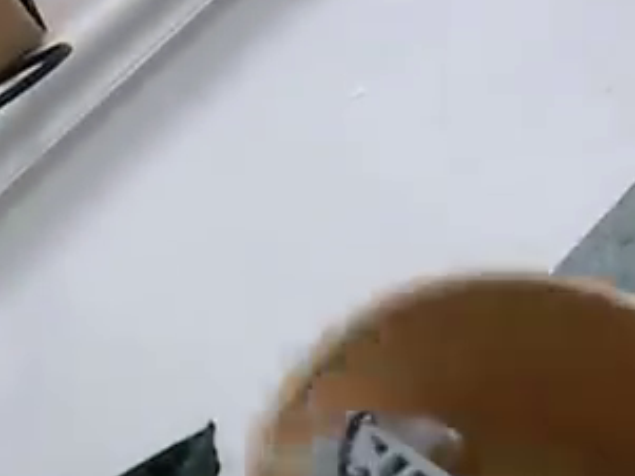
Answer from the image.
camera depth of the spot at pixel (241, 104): 15.1in
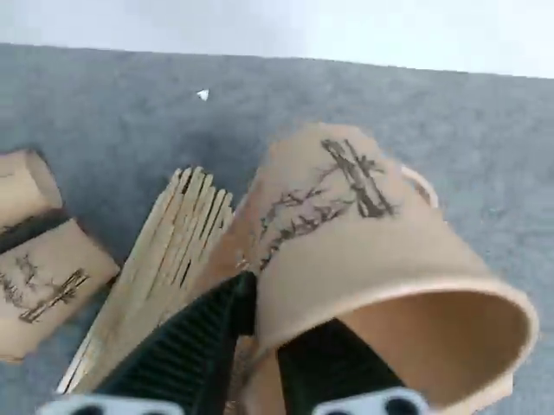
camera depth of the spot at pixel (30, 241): 10.6in
